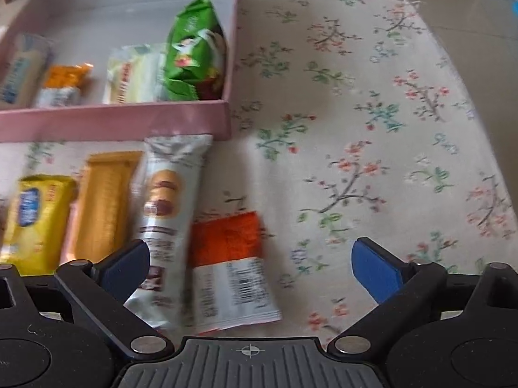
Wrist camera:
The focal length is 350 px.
- Does the orange-and-white pack at (230, 271) have a width larger than 0.03 meters? (Y/N)
- Y
- How far does the orange-and-white pack at (230, 271) sit from the gold bar at (107, 206)? Use m. Use a full sentence.
- The gold bar and the orange-and-white pack at (230, 271) sit about 0.082 meters from each other.
- Tell which is farther away: the orange-and-white pack at (230, 271) or the pink box. Use a full sentence.
- Of the orange-and-white pack at (230, 271) and the pink box, the more remote from the camera is the pink box.
- I'm wondering how far the green pack at (195, 52) is from the floral cloth at (382, 127). Use m. Use a full sentence.
- The 3D distance between the floral cloth and the green pack at (195, 52) comes to 0.148 meters.
- Let me know the depth of the long biscuit pack at (170, 206). Use m. Use a full sentence.
- The long biscuit pack at (170, 206) has a depth from the camera of 0.200 meters.
- What's the distance from my viewpoint to the yellow pack at (37, 220)? Use m. Tell me briefly.
- The yellow pack at (37, 220) sits 0.199 meters from the camera.
